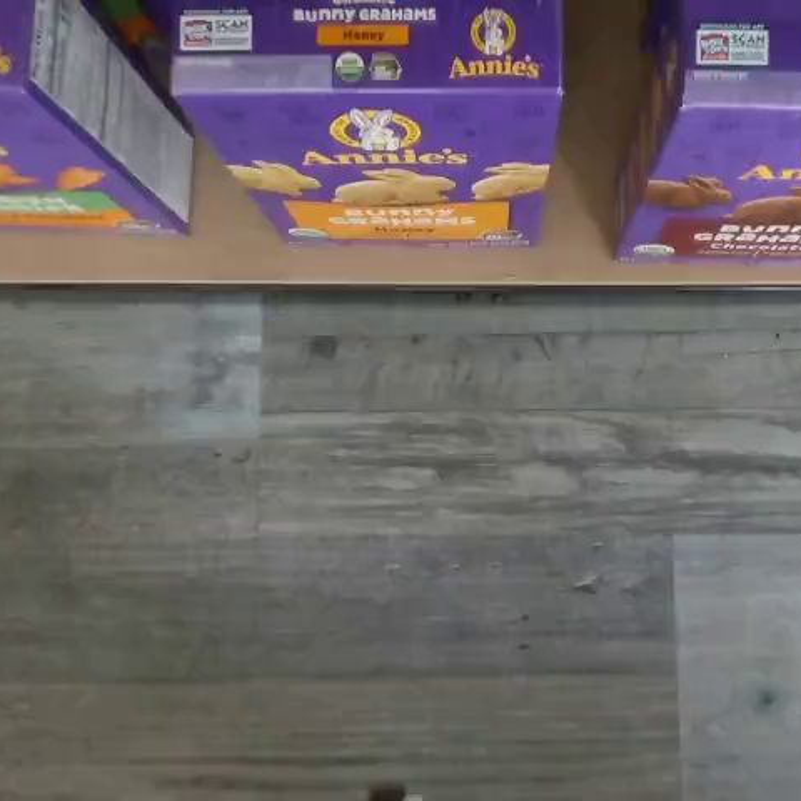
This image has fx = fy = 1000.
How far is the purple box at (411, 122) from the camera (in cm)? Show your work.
Actual size ≈ 13.5 cm
Edge pixels: (194, 122), (556, 122)
Apparent size = 556 − 194 = 362 px
Distance = focal length × actual size / apparent size = 1000 × 13.5 / 362 = 37.3 cm
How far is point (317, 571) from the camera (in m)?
0.598
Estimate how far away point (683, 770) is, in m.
0.588
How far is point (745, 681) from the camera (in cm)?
59.3
